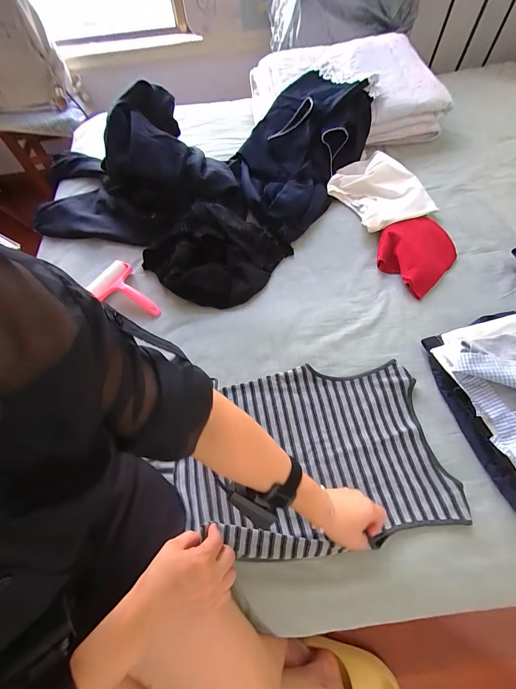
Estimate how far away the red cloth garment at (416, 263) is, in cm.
68.3
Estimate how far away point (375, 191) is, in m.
0.76
